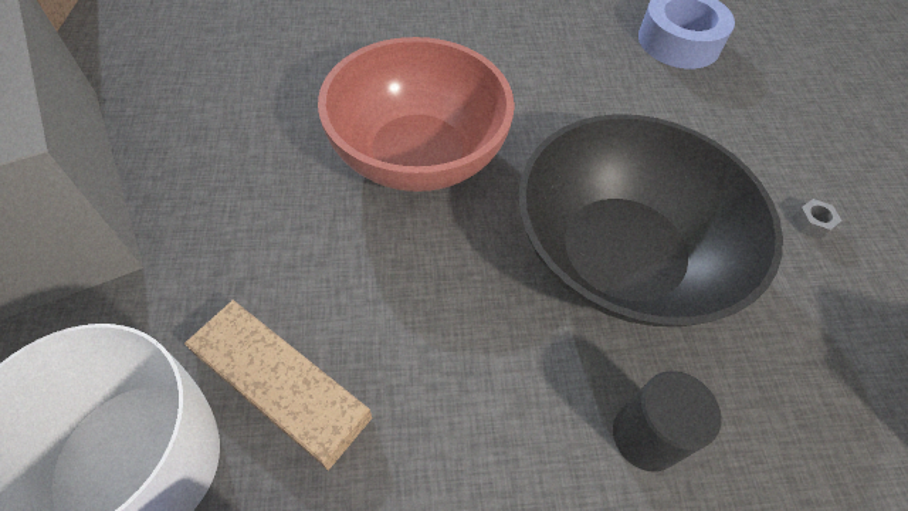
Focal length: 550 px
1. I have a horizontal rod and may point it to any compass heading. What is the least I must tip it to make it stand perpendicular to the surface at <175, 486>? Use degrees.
Approx. 2 deg
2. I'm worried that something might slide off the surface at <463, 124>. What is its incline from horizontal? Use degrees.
Approx. 39 deg
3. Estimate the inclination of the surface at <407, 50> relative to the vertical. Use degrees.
Approx. 7 deg
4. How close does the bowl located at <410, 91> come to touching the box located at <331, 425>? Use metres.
Approx. 0.075 m
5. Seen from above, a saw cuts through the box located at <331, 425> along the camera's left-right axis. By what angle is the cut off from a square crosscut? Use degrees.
Approx. 57 deg
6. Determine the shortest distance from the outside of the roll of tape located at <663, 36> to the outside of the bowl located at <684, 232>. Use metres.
Approx. 0.091 m
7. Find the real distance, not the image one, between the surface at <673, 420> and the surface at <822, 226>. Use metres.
Approx. 0.146 m
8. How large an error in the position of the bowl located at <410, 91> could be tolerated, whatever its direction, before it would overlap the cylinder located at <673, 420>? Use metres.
Approx. 0.112 m
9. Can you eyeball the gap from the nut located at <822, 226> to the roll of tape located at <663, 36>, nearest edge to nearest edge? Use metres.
Approx. 0.109 m
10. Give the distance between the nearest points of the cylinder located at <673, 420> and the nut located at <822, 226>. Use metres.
Approx. 0.122 m
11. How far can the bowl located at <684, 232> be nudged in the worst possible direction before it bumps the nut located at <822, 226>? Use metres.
Approx. 0.043 m
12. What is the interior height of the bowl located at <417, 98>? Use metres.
Approx. 0.031 m
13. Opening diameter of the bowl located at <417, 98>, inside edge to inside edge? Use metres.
Approx. 0.083 m
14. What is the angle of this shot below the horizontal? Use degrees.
Approx. 57 deg
